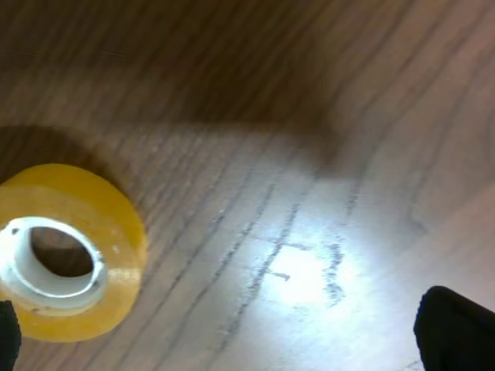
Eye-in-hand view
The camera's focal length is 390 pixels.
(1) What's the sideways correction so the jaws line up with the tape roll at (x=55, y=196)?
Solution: left by 4.1 centimetres
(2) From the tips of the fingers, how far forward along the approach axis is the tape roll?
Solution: 2.5 centimetres
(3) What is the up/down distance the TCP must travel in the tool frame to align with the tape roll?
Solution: up by 2.4 centimetres
